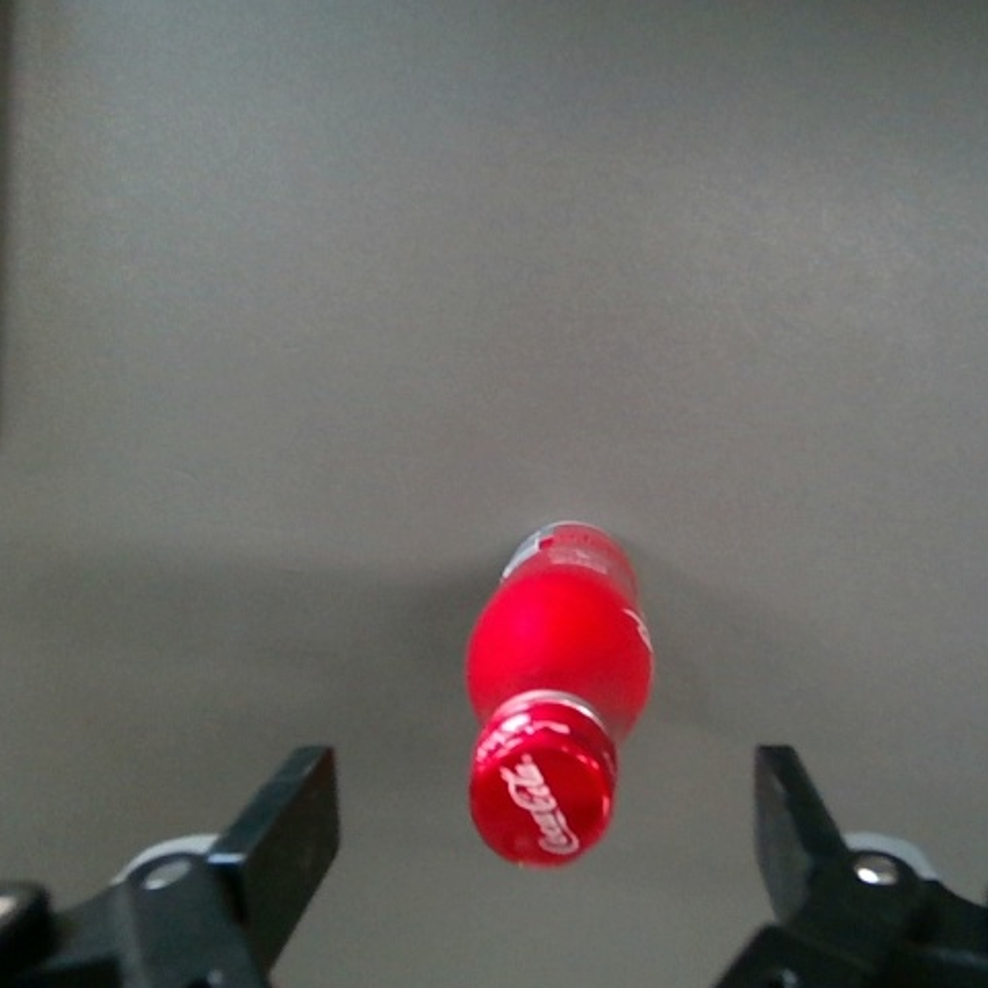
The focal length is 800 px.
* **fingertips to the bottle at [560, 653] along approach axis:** 1.0 in
